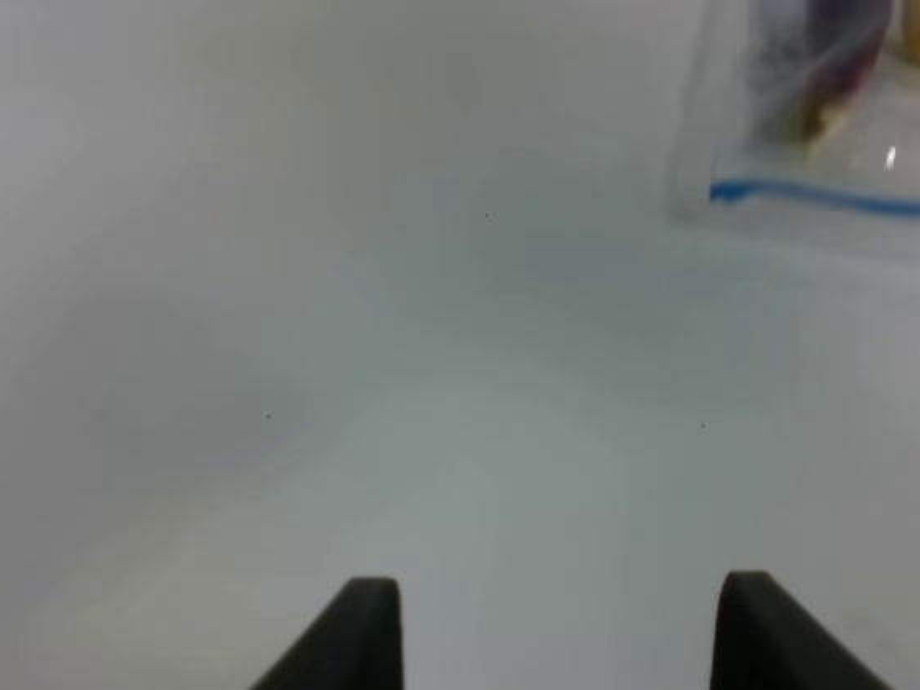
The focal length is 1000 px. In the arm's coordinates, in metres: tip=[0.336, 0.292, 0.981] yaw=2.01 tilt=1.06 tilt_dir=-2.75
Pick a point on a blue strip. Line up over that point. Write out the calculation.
Blue strip: pixel (732, 190)
Spot straight below the gripper: below the picture
Offset right in the picture ≈ 0.107 m
Offset up in the picture ≈ 0.309 m
Picture right, in the arm's axes = (cos(yaw), sin(yaw)) = (cos(2.01), sin(2.01)) = (-0.425, 0.905)
Picture up, in the arm's axes = (-sin(yaw), cos(yaw)) = (-0.905, -0.425)
Move = offset right × picture right + offset up × picture up = 0.107 × (-0.425, 0.905) + 0.309 × (-0.905, -0.425) = (-0.325, -0.034) m
Target = tip + move = (0.336, 0.292) + (-0.325, -0.034) = (0.011, 0.258) m
Distance to move = √((-0.325)² + (-0.034)²) = 0.327 m
Lined up to begin with (within 0.02 m)? 0.327 ≥ 0.02, so no
